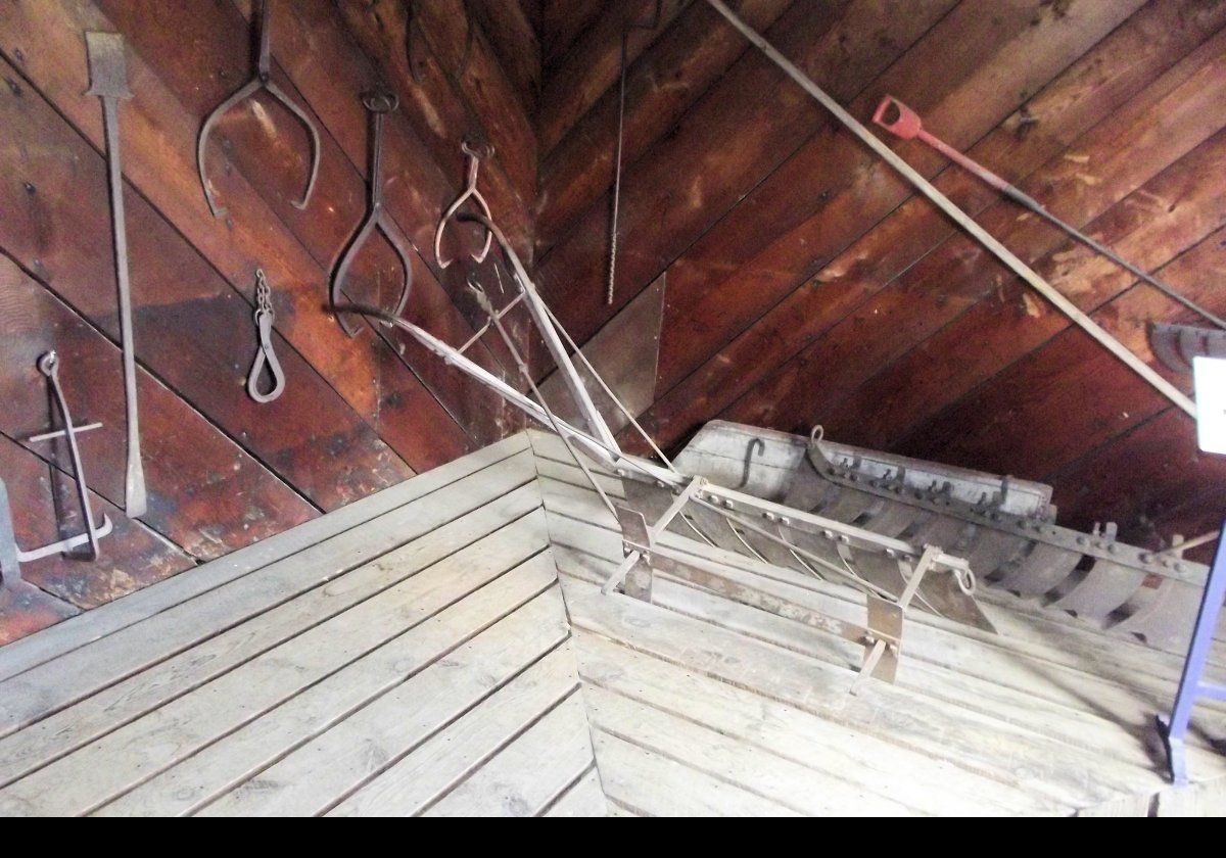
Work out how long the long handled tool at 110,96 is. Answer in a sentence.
The estimated length of the long handled tool at 110,96 is 1.35 meters.

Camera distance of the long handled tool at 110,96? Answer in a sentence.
The z-distance from the camera to the long handled tool at 110,96 is 2.60 meters.

